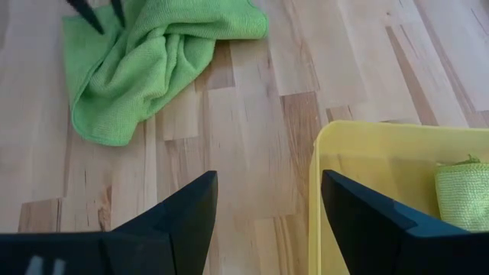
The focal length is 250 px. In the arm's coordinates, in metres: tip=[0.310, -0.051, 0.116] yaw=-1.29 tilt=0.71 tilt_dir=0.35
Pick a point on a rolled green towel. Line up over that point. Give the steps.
Rolled green towel: pixel (462, 194)
Spot straight below the gripper: (267, 205)
Offset right in the image ≈ 0.147 m
Offset up in the image ≈ 0.004 m
Image right, in the arm's axes = (cos(yaw), sin(yaw)) = (cos(-1.29), sin(-1.29)) = (0.277, -0.961)
Image up, in the arm's axes = (-sin(yaw), cos(yaw)) = (0.961, 0.277)
Move = offset right × image right + offset up × image up = 0.147 × (0.277, -0.961) + 0.004 × (0.961, 0.277) = (0.045, -0.140) m
New position = tip + move = (0.310, -0.051) + (0.045, -0.140) = (0.355, -0.191) m
Distance to move = √(0.045² + (-0.140)²) = 0.147 m
Lined up before moving (within 0.02 m)? 0.147 ≥ 0.02, so no
